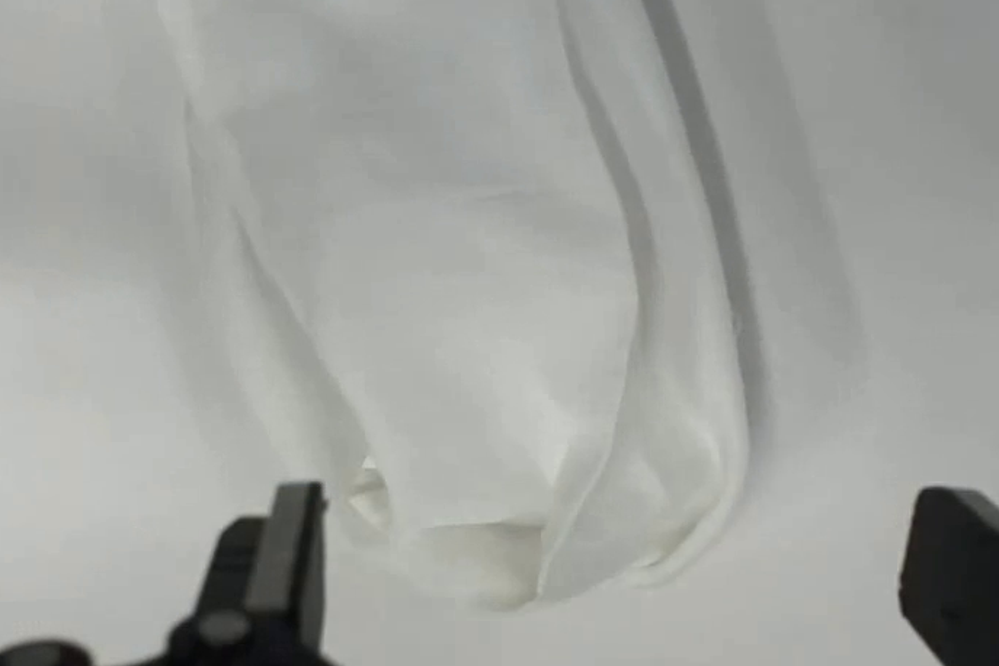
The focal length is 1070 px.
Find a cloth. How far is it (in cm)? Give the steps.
Pixel: (463, 274)
Opposite edges: (196, 269), (697, 171)
Size in pixels = sqrt((697 - 196)**2 + (269 - 171)**2) = 510 px
Real size ~ 17.7 cm
Depth = focal length * real size / size in pixels = 1070 * 17.7 / 510 = 37.1 cm
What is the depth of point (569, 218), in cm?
33.2
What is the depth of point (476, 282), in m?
0.340
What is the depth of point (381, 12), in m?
0.341
